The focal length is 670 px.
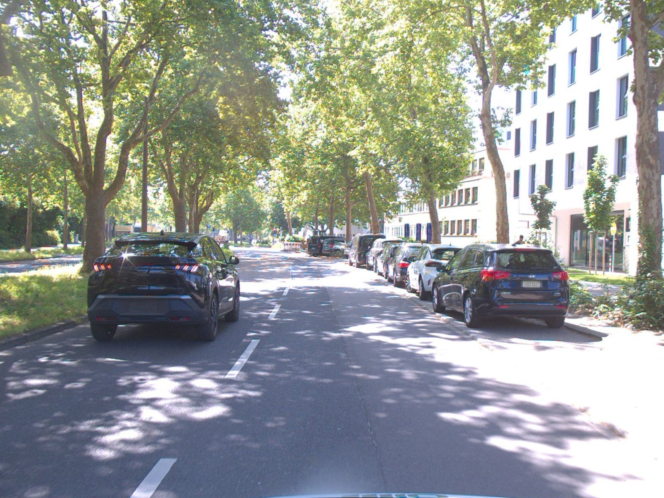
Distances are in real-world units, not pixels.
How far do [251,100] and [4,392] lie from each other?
1989 centimetres

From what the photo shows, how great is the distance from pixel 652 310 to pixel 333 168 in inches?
2141

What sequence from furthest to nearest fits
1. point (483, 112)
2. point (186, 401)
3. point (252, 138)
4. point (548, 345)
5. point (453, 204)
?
point (453, 204), point (252, 138), point (483, 112), point (548, 345), point (186, 401)

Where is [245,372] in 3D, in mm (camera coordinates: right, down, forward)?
(-988, 1340, 7687)

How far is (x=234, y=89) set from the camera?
2290 cm

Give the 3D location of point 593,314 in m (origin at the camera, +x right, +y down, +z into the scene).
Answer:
(5.17, 1.23, 13.08)

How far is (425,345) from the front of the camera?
9667 mm

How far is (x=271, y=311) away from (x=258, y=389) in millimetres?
7888

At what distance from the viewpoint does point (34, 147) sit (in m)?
47.7

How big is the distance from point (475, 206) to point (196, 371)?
55.7 metres

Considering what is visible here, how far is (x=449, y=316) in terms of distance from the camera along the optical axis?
13495 mm

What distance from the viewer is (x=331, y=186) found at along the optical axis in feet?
210

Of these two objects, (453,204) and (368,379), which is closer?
(368,379)

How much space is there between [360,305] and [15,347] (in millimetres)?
8171

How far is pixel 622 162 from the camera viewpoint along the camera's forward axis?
114ft

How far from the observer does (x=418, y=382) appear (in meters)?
7.06

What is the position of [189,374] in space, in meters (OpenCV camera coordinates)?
(-1.60, 1.34, 7.57)

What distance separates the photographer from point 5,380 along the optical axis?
717 centimetres

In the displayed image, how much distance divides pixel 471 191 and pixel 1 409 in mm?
58959

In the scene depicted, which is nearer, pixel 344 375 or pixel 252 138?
pixel 344 375

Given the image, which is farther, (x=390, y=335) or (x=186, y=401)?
(x=390, y=335)

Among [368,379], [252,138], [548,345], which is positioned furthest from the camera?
[252,138]

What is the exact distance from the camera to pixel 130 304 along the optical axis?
9.19 m
